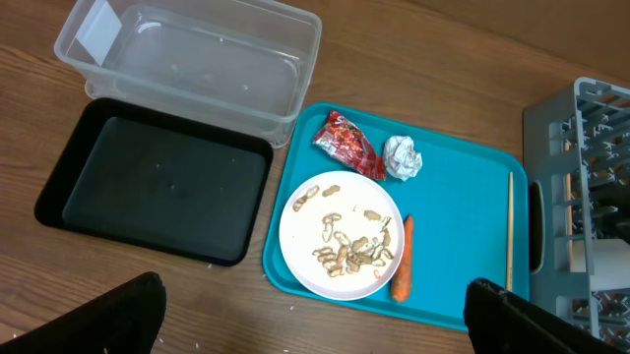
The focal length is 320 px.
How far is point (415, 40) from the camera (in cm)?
62.3
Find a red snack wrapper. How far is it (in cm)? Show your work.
Location: (340, 138)
Edges: (324, 126), (385, 172)
Span in pixels = √((385 − 324)² + (172 − 126)²) = 76 px
Physical span ≈ 11.8 cm
Distance = focal length × physical span / span in pixels = 320 × 11.8 / 76 = 49.7 cm
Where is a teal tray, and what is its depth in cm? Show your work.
Location: (454, 197)
Edges: (279, 191), (528, 250)
Span in pixels = √((528 − 279)² + (250 − 191)²) = 256 px
Physical span ≈ 41.4 cm
Distance = focal length × physical span / span in pixels = 320 × 41.4 / 256 = 51.8 cm
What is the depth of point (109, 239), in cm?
42.7
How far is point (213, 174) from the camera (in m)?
0.477
